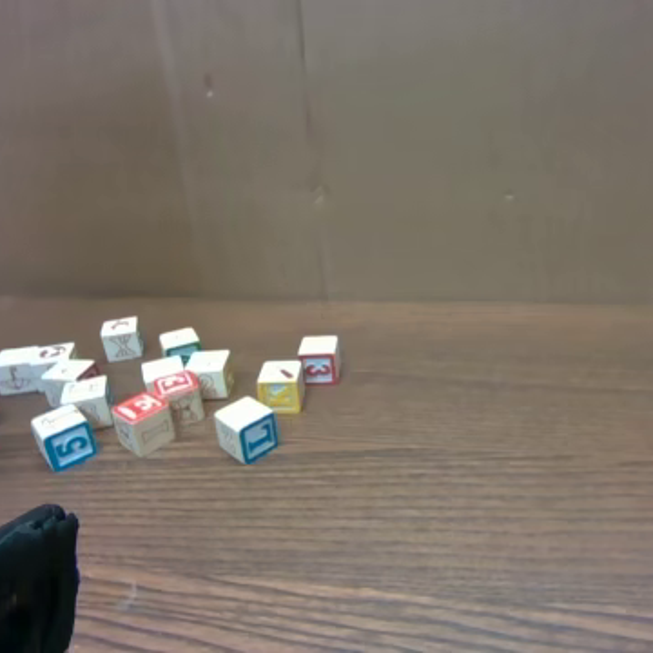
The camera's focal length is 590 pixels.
### teleop here, will the lettered cube @ (282, 380) fit between the pads at 2 centimetres open? Answer yes or no.
No.

### Can you tell how far the A-lettered cube @ (64, 438) is from the camera? No need to be exact.
40 centimetres.

